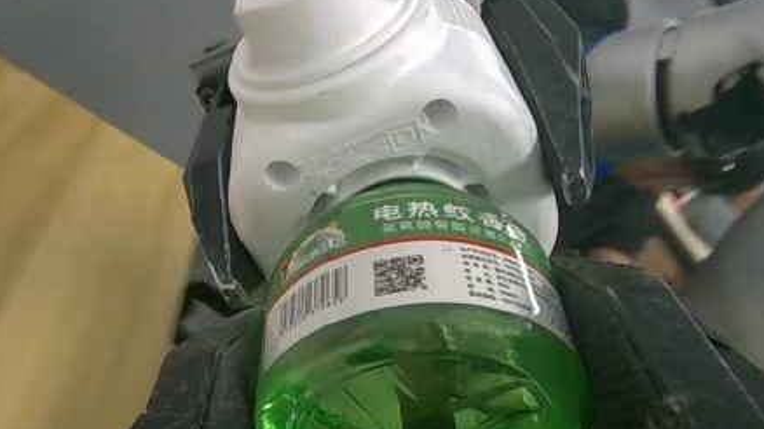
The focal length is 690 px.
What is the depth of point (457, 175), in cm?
11.2
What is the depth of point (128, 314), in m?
0.413
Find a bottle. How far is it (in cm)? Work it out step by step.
Position in the image: (417, 356)
Endpoints: (262, 349), (574, 349)
Size in the image = 574 - 262 = 312 px
Actual size ~ 3.7 cm
Depth = focal length * actual size / size in the image = 690 * 3.7 / 312 = 8.2 cm
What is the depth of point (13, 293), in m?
0.366
